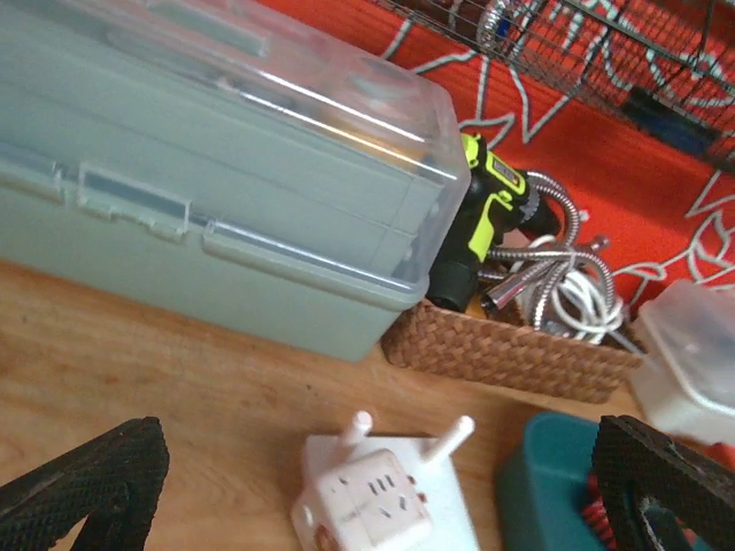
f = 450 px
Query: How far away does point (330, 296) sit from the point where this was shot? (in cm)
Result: About 34.4 centimeters.
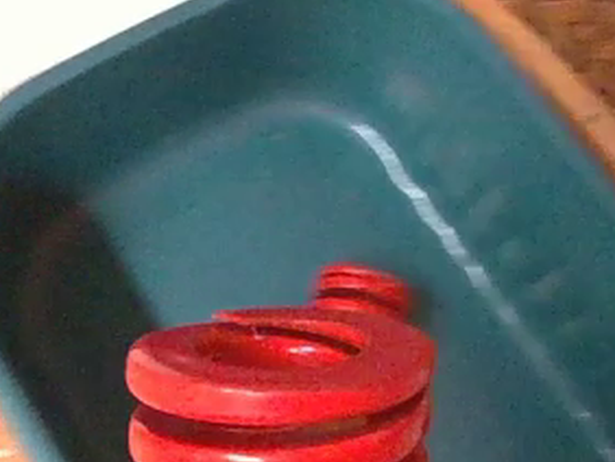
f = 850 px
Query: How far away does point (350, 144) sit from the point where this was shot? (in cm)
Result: About 29.2 centimeters.
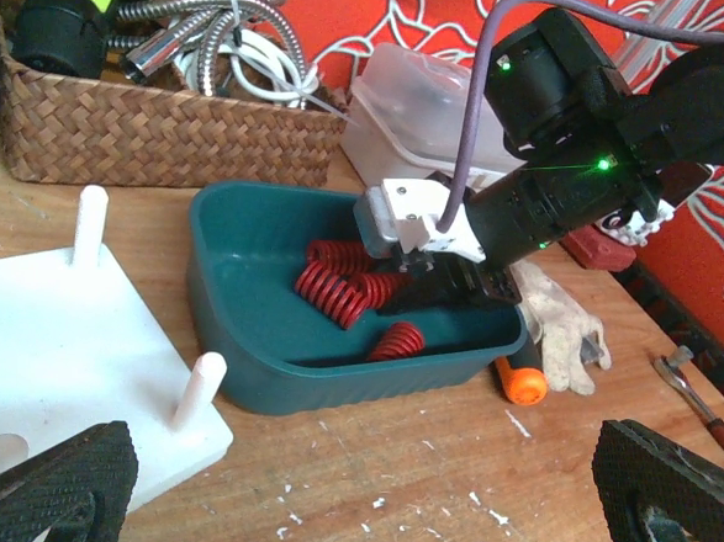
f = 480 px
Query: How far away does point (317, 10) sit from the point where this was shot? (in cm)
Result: About 54.4 centimeters.
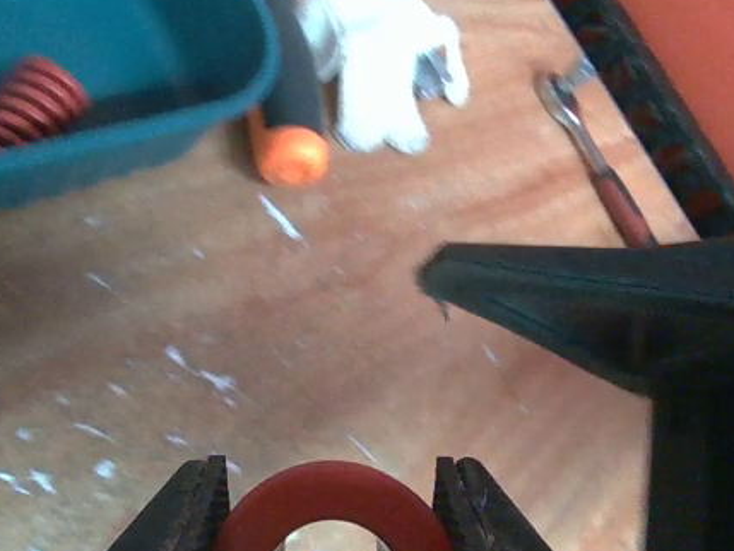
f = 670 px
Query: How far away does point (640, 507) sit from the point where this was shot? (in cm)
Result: About 40.1 centimeters.
